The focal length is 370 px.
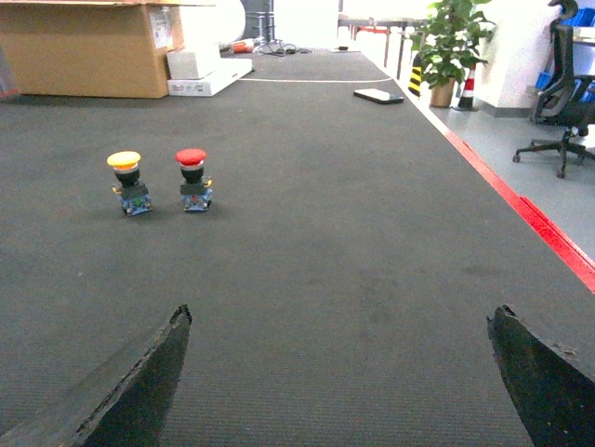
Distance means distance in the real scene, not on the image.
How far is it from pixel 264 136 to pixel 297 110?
0.825ft

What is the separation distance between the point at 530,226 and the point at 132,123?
865 millimetres

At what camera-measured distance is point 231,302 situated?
1.193ft

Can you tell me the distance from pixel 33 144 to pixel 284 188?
56.8 centimetres

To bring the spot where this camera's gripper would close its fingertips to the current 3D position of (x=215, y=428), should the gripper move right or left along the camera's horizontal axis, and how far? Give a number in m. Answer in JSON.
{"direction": "left", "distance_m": 0.071}

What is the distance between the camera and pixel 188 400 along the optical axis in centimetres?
27.9

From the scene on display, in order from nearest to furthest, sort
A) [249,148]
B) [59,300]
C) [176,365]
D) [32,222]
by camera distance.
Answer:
[176,365] < [59,300] < [32,222] < [249,148]

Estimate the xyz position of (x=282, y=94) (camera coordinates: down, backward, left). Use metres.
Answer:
(-0.450, -1.229, 0.071)

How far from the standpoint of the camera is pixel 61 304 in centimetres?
35.8

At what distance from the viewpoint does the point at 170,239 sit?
0.457 meters

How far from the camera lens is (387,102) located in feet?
3.649

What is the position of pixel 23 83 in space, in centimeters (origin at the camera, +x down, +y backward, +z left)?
(-45.8, -115.4, 86.5)

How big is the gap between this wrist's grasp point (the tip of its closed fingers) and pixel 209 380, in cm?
22.8

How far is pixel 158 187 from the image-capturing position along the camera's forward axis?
58.6 centimetres

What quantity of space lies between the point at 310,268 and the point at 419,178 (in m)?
0.328

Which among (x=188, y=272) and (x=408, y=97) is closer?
(x=188, y=272)

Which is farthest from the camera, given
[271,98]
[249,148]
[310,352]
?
[271,98]

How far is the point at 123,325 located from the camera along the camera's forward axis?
0.338 metres

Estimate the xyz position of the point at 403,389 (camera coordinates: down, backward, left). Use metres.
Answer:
(0.122, -0.287, -0.077)

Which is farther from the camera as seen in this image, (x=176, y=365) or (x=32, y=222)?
(x=32, y=222)

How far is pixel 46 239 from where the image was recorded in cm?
45.5

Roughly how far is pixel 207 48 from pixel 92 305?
1.138 metres

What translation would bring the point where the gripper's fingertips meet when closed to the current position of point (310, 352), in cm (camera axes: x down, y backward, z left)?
(7.9, -21.3, 0.3)

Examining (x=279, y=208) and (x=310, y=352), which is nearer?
(x=310, y=352)

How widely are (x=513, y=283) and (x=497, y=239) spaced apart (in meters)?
0.090

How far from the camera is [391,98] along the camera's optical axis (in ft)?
3.679

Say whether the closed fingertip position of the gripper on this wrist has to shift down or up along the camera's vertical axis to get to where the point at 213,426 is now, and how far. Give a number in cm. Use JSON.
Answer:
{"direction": "down", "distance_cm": 11.5}
